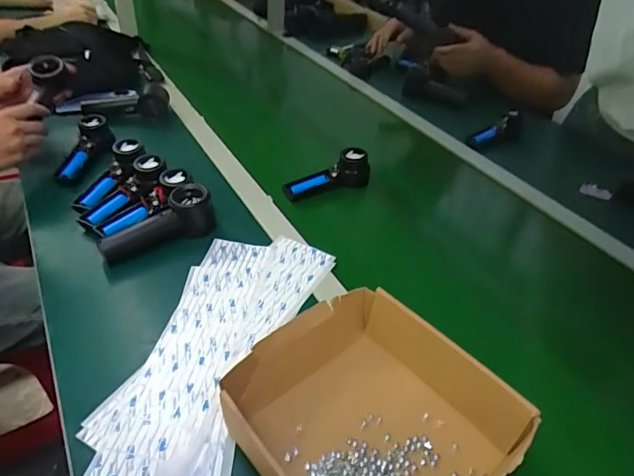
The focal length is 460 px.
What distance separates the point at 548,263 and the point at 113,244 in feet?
5.434

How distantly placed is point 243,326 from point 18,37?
110.2 centimetres

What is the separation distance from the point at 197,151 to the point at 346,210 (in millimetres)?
302

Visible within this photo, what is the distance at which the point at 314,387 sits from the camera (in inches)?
19.13

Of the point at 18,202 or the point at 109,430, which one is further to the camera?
the point at 18,202

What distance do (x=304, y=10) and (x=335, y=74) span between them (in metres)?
0.459

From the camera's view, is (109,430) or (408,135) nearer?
(109,430)

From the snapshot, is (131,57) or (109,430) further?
(131,57)

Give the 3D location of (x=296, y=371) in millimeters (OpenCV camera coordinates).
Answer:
(-22, 141, 486)

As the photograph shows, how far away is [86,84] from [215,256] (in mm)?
691

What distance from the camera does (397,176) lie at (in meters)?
1.483

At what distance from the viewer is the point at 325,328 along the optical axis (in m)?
0.504

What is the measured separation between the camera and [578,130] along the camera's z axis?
1.038m

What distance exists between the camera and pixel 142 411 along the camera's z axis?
0.456 metres

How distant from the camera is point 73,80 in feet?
3.490

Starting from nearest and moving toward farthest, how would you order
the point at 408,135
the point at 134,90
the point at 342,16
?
the point at 134,90, the point at 408,135, the point at 342,16

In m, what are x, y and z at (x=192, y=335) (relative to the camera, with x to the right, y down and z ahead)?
(-0.145, 0.114, 0.534)

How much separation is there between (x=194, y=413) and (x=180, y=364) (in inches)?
2.37

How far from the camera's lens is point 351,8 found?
1.637 metres

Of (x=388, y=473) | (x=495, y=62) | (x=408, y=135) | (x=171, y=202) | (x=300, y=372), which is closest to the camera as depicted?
(x=388, y=473)

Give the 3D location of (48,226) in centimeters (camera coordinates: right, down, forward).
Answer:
(-41.3, -1.8, 70.5)

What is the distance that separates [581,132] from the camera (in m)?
1.037

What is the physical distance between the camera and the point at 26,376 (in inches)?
51.17
